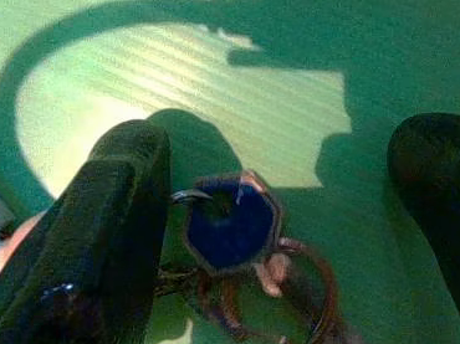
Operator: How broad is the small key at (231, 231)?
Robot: 20 millimetres
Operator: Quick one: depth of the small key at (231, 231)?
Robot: 102 millimetres
